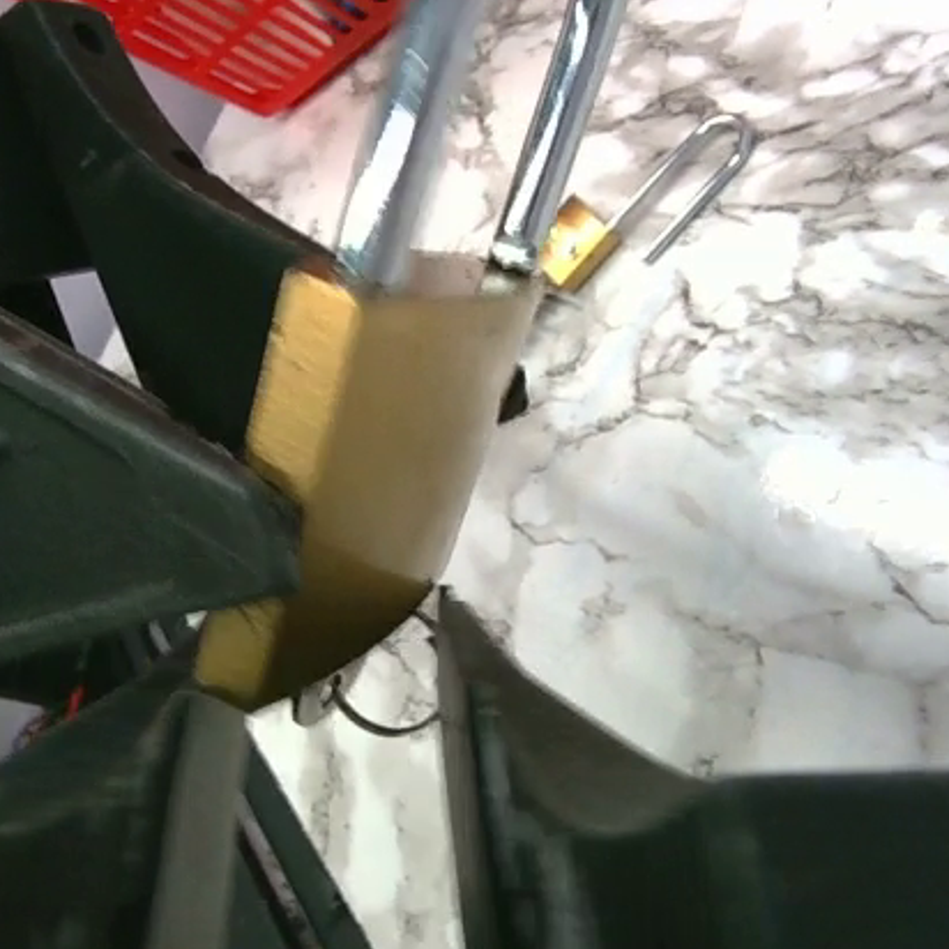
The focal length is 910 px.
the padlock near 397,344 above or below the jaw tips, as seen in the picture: Above.
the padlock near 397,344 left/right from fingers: Right: 0.3 in.
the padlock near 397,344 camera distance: 3.7 in.
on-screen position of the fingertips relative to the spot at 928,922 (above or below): Above.
